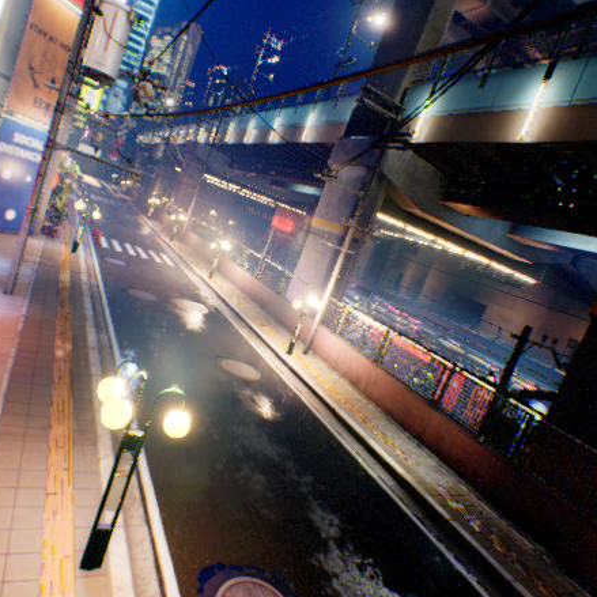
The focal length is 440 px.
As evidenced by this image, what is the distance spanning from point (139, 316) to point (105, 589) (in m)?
10.3

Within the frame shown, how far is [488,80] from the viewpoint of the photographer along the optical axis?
15849 millimetres

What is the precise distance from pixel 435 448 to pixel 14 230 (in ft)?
57.8

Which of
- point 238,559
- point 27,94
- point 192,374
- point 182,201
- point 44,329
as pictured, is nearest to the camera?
point 238,559

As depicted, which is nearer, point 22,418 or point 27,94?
point 22,418

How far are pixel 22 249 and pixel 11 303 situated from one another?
1.45m

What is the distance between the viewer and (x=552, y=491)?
921cm

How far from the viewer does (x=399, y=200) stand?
21213mm

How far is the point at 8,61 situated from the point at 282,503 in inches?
673

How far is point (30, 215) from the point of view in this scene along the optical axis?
10.8 meters

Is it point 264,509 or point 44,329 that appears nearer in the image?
point 264,509

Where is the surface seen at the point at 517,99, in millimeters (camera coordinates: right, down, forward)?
(7256, -6638, 14695)

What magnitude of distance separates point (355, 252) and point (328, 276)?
5.53 feet

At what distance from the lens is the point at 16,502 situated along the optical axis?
522cm

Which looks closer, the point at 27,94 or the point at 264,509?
the point at 264,509

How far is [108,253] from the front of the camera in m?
21.5

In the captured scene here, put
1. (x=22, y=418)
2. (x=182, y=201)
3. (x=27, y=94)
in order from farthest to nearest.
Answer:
(x=182, y=201) > (x=27, y=94) > (x=22, y=418)

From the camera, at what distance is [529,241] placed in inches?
932

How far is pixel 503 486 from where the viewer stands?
33.0 ft

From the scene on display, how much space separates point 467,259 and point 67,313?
2469 inches

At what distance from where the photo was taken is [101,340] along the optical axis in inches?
438

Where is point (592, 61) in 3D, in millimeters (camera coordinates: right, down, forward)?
(8499, -6898, 12902)

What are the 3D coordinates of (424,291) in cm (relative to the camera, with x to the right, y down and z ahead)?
(2002, -122, 7083)
